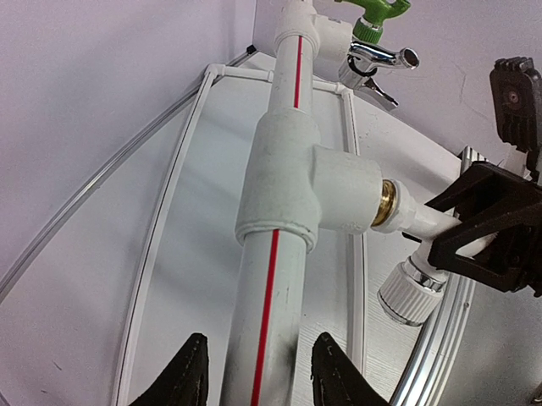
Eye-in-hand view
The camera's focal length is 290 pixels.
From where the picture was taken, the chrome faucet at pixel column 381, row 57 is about twenty-one centimetres away.
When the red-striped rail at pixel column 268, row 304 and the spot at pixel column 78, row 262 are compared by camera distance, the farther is the spot at pixel column 78, row 262.
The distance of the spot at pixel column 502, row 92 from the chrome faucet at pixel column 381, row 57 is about eleven centimetres.
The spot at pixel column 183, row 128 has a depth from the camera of sixty-four centimetres.
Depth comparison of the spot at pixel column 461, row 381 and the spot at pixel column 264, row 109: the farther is the spot at pixel column 264, row 109.
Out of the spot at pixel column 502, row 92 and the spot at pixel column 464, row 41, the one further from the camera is the spot at pixel column 464, row 41.
